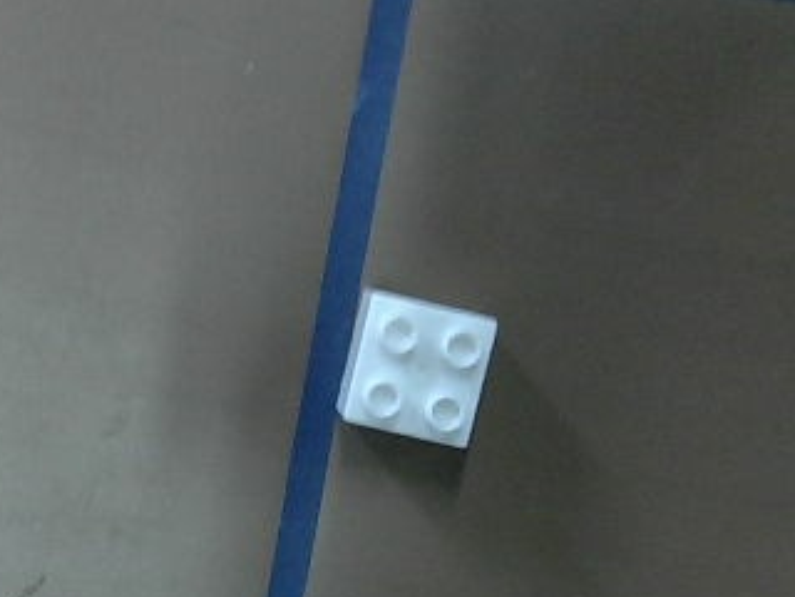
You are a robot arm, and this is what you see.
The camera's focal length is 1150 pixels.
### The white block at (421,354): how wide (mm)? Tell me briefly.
A grasp on the white block at (421,354) requires a jaw opening of about 32 mm.

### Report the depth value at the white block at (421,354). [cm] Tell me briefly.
Looking through the camera, the white block at (421,354) is about 27.0 cm away.

